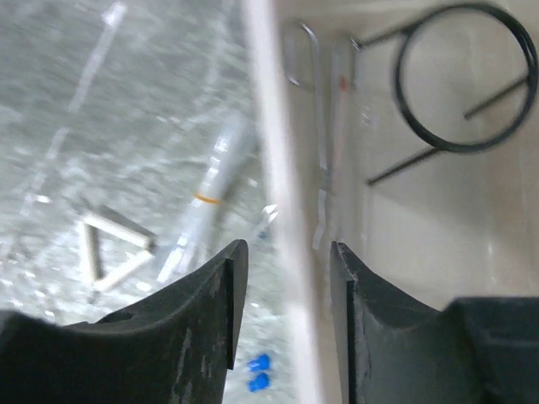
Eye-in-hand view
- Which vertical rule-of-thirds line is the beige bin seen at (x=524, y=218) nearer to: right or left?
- Right.
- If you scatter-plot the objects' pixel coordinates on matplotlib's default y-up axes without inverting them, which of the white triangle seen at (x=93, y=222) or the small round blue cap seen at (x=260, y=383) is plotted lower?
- The white triangle.
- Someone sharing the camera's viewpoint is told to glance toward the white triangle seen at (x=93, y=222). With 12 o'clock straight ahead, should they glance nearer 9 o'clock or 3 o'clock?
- 9 o'clock.
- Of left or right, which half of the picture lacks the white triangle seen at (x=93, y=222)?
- Right.
